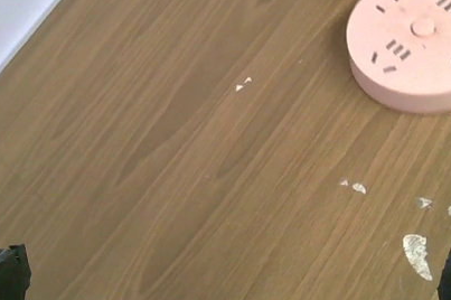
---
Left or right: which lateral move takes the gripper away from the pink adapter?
Left
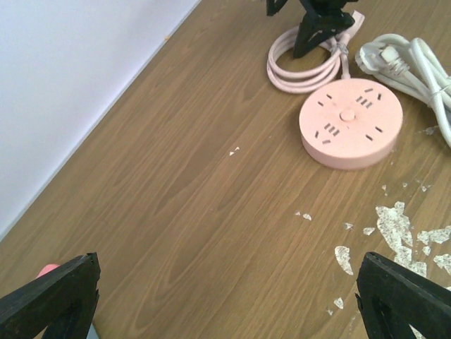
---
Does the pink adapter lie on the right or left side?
Right
